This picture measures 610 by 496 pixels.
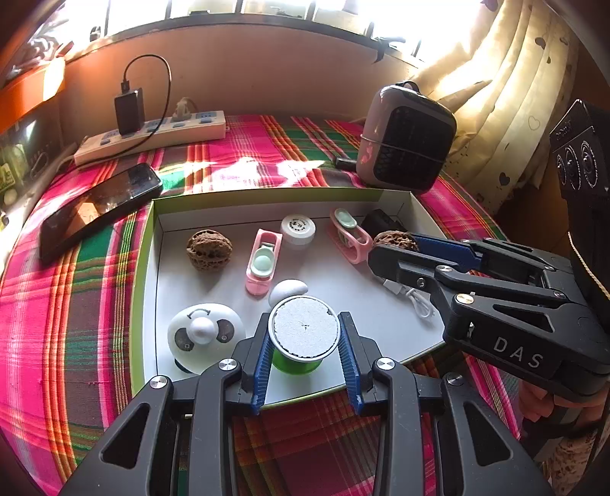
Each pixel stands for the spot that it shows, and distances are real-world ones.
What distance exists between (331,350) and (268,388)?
0.171 ft

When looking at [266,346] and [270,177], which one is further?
[270,177]

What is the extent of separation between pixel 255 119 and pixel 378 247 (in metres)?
0.372

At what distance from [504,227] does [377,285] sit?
956mm

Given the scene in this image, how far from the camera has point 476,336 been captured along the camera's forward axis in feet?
0.203

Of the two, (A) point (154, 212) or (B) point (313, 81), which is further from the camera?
(B) point (313, 81)

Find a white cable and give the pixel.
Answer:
(414, 301)

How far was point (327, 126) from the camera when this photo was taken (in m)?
0.409

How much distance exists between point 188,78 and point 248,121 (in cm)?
16.4

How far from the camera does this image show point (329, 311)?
0.111m

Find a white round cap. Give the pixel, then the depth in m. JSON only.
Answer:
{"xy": [298, 228], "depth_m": 0.176}

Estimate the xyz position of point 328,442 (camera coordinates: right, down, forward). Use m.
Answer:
(0.014, 0.106, 0.105)

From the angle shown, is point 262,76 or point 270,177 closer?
point 270,177

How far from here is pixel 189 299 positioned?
142mm

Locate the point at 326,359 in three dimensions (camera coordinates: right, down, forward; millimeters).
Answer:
(13, 62, 138)

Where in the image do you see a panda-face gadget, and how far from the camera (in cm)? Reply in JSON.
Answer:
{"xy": [204, 336], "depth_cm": 10.9}

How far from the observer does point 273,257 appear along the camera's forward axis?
0.151 meters

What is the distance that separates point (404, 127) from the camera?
0.211 m

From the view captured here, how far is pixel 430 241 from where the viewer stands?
0.448 ft

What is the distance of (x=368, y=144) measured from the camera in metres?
0.238
